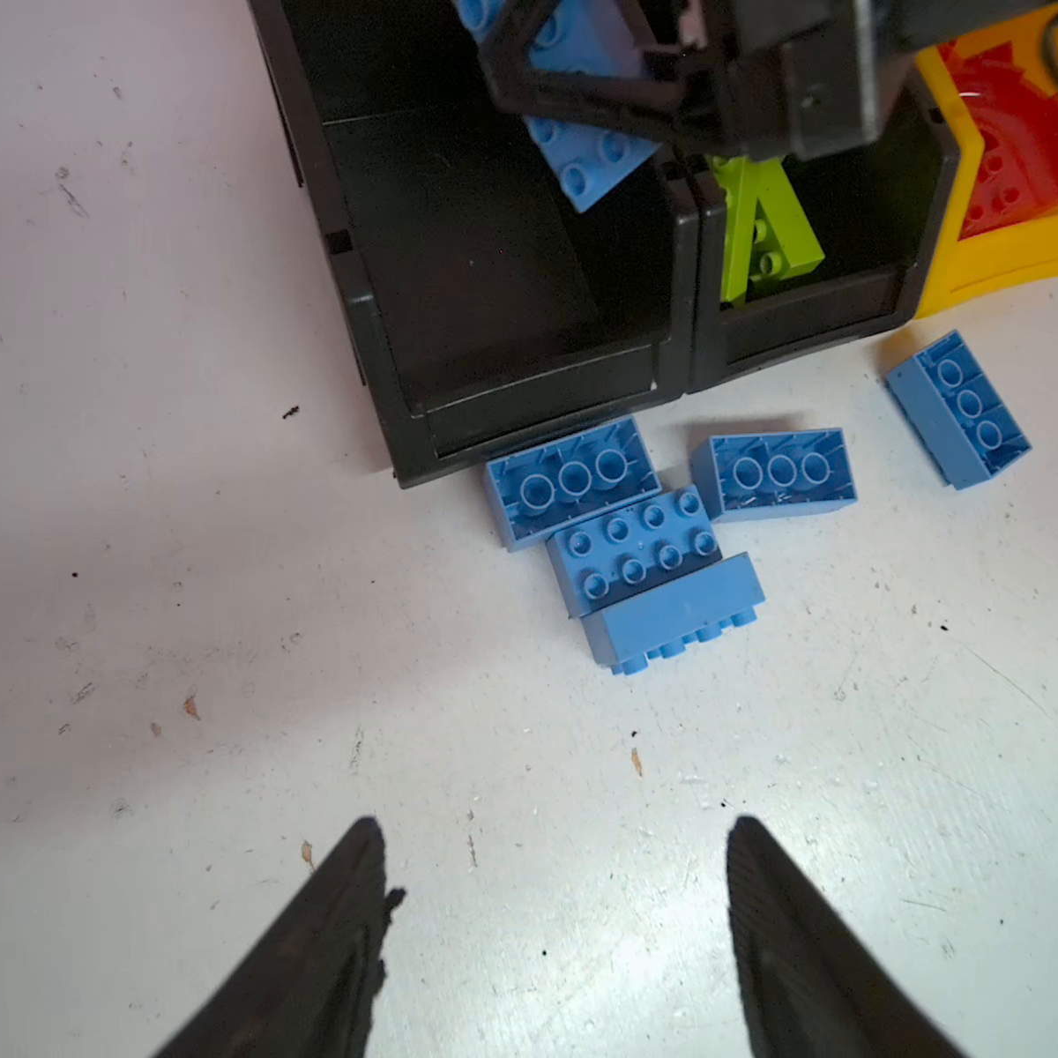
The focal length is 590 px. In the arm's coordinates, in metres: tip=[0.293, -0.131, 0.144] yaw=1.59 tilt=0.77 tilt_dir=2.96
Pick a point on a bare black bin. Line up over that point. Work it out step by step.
Bare black bin: at (529, 398)
Where the gripper would land: (482, 771)
Error right in the picture ≈ 0.010 m
Error up in the picture ≈ 0.123 m
Picture right, in the arm's axes = (cos(yaw), sin(yaw)) = (cos(1.59), sin(1.59)) = (-0.019, 1.000)
Picture up, in the arm's axes = (-sin(yaw), cos(yaw)) = (-1.000, -0.019)
Move = error right · picture right + error up · picture up = 0.010 · (-0.019, 1.000) + 0.123 · (-1.000, -0.019) = (-0.123, 0.008) m
Target = tip + move = (0.293, -0.131) + (-0.123, 0.008) = (0.170, -0.123) m
Length of the move = √((-0.123)² + 0.008²) = 0.123 m
Lined up before moving (within 0.02 m)? 0.123 ≥ 0.02, so no
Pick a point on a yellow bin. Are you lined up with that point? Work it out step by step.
Yellow bin: at (1007, 270)
Where the gripper would land: (482, 771)
Error right in the picture ≈ 0.242 m
Error up in the picture ≈ 0.208 m
Picture right, in the arm's axes = (cos(yaw), sin(yaw)) = (cos(1.59), sin(1.59)) = (-0.019, 1.000)
Picture up, in the arm's axes = (-sin(yaw), cos(yaw)) = (-1.000, -0.019)
Move = error right · picture right + error up · picture up = 0.242 · (-0.019, 1.000) + 0.208 · (-1.000, -0.019) = (-0.213, 0.238) m
Target = tip + move = (0.293, -0.131) + (-0.213, 0.238) = (0.080, 0.107) m
Length of the move = √((-0.213)² + 0.238²) = 0.319 m
Lined up (within 0.02 m)? 0.319 ≥ 0.02, so no
